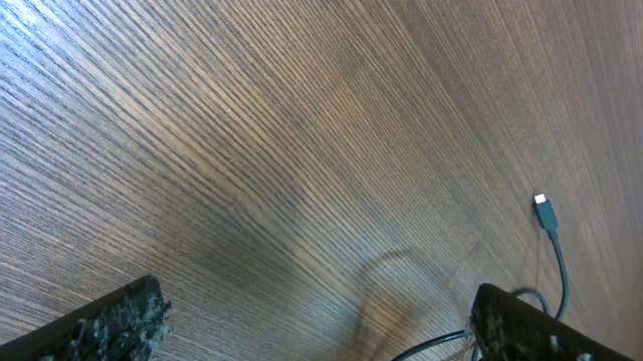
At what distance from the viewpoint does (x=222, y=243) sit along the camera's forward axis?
0.15m

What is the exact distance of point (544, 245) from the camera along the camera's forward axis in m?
0.30

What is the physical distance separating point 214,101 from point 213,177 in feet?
0.11

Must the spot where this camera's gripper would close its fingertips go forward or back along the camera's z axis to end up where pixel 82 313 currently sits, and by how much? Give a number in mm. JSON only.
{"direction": "back", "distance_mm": 27}

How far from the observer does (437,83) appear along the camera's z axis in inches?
7.67

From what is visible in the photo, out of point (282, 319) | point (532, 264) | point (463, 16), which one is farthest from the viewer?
point (532, 264)

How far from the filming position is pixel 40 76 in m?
0.11

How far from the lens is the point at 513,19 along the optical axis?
0.717 feet

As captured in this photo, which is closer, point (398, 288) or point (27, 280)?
point (27, 280)

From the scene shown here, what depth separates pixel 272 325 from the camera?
17.0cm

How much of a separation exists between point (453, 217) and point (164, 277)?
0.18 metres

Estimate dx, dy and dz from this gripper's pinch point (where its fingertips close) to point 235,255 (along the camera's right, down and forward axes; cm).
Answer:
(-4.0, 0.1, 5.7)

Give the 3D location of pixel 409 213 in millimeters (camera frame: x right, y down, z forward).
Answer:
(54, 20, 203)

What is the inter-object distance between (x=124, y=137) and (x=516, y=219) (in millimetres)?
280

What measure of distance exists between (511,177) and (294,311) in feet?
0.63

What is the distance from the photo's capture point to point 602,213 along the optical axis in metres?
0.35

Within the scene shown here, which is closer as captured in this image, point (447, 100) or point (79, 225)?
point (79, 225)

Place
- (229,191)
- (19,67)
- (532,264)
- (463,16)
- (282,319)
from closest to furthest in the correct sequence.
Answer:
(19,67) < (229,191) < (282,319) < (463,16) < (532,264)

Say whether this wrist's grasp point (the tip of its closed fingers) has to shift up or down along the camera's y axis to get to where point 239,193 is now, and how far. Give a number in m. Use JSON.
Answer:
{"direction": "up", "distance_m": 0.029}

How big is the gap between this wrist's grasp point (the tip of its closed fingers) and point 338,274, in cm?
9.2

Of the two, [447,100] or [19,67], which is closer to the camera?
[19,67]

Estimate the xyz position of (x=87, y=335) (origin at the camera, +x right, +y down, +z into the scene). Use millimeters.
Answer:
(-48, 32, 66)

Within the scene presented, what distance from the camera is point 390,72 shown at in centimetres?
17.6

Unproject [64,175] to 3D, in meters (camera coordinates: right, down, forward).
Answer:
(-0.092, -0.002, 0.115)

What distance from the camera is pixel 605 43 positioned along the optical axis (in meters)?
0.28

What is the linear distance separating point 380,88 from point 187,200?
0.11 m

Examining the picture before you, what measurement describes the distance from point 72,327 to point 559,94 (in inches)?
12.96
